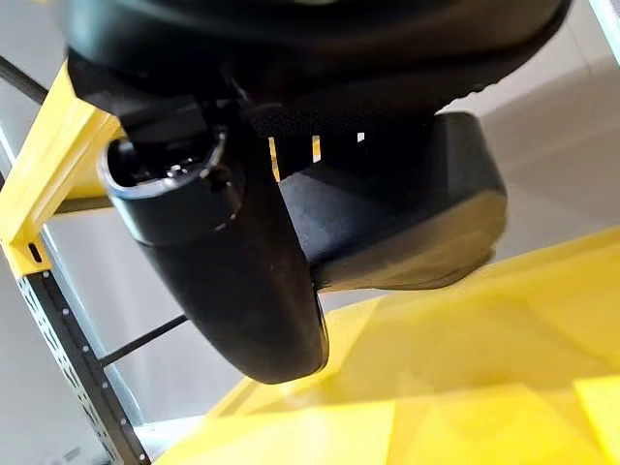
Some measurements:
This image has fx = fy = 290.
**Question:** What's the 3D distance the surface at (561, 410) to the surface at (389, 201)? A rough figure will do. Tell me briefly.
**Answer:** Roughly 12cm.

**Question:** please estimate depth for the surface at (381, 251)
A rough figure will do. Tell me briefly.
**Answer:** Its depth is about 8cm.

**Question:** Find the distance between the surface at (288, 268) and the camera. A rough figure will do. Tell me briefly.
**Answer:** It's roughly 7cm from the lens.

